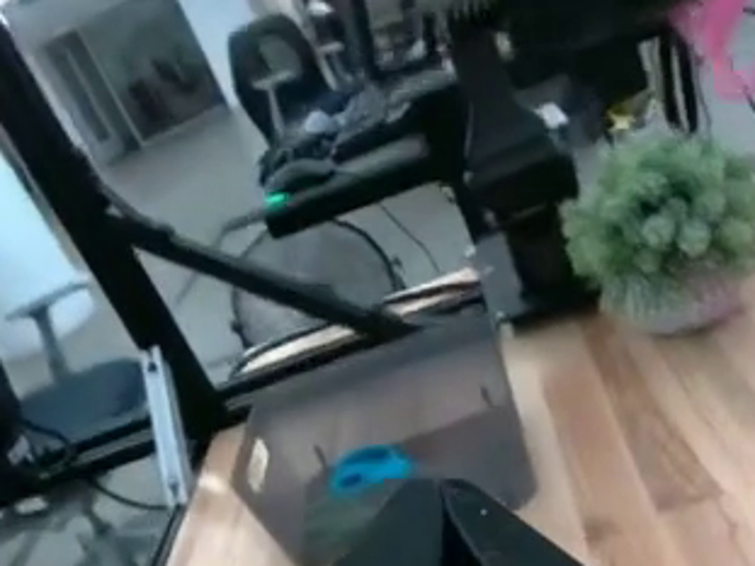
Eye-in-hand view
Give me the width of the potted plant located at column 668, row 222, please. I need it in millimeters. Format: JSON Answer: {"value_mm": 126}
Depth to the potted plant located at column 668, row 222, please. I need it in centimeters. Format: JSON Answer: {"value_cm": 52.9}
